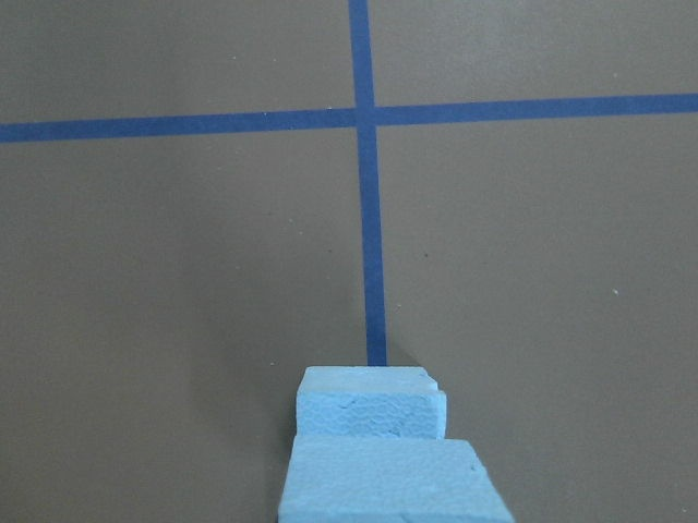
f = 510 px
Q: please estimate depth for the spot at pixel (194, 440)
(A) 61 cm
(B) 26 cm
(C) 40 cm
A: B
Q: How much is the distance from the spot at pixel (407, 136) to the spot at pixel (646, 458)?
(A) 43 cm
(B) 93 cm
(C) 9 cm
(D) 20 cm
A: D
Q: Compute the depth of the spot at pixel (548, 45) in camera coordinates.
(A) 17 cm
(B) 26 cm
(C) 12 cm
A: B
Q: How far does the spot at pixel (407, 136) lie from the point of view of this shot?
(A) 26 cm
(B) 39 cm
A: A
